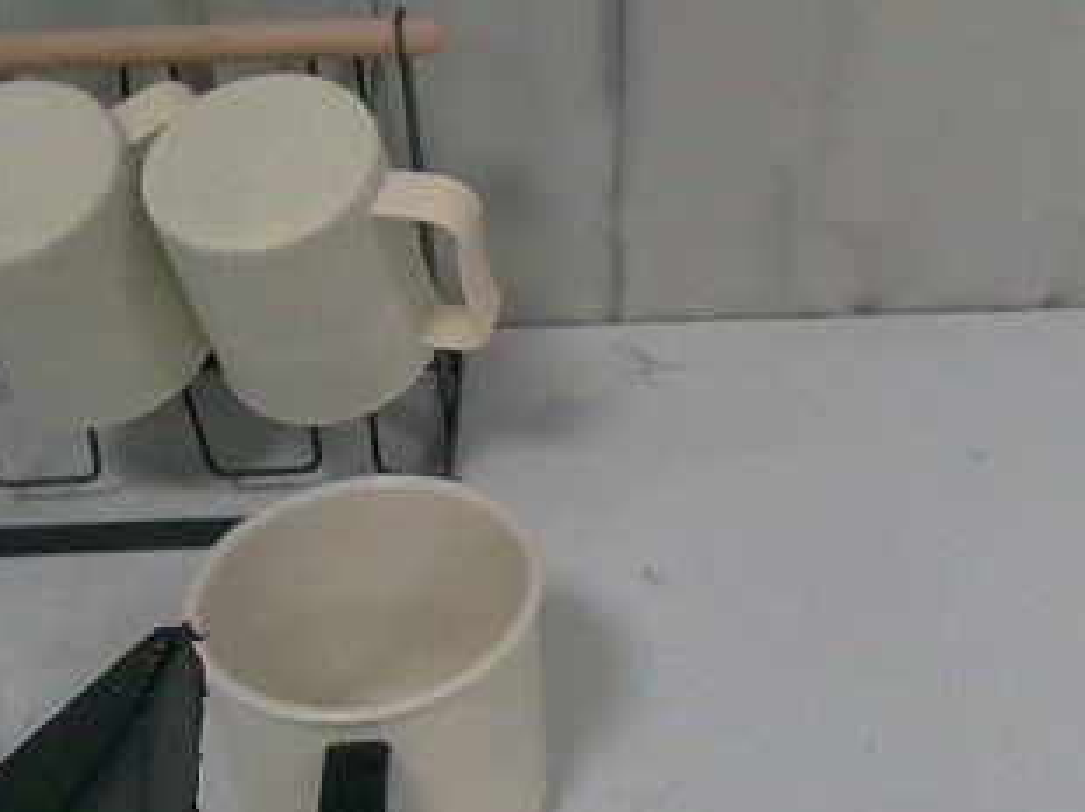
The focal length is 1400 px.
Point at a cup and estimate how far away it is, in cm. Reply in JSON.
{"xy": [365, 617], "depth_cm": 43.6}
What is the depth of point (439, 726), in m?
0.342
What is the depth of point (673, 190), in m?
0.598
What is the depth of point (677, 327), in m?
0.647
